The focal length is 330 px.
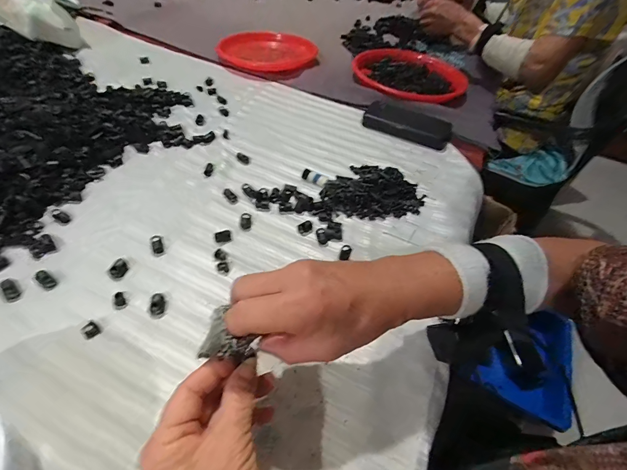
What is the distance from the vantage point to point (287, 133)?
22.50 inches

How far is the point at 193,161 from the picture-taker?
0.487 meters

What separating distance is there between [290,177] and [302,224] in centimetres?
10.4

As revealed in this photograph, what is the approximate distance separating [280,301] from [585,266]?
23.5 centimetres

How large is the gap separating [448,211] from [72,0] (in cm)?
79.2

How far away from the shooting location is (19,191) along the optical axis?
38.5 cm

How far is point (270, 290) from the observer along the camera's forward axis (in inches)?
8.17

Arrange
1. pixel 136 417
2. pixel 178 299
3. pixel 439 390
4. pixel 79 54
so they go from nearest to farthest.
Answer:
1. pixel 136 417
2. pixel 439 390
3. pixel 178 299
4. pixel 79 54

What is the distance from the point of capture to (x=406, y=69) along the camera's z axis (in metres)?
0.691

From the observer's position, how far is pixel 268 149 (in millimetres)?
535

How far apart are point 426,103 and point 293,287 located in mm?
528

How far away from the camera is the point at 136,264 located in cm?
36.4

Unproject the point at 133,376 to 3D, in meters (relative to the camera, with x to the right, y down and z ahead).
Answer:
(-0.158, 0.124, 0.291)

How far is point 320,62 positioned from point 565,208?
85.9cm

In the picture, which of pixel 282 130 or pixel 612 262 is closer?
pixel 612 262

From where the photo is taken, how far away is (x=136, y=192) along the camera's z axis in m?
0.434

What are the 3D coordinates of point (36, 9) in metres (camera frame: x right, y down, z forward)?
(-0.510, -0.417, 0.611)

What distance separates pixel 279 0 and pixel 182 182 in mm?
881

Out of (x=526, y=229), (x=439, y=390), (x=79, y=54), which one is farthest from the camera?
(x=526, y=229)

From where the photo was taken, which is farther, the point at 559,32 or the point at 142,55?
the point at 142,55

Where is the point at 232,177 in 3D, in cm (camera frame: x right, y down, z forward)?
(-11.7, -8.2, 47.5)

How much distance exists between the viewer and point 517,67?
21.64 inches

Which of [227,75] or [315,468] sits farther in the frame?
[227,75]
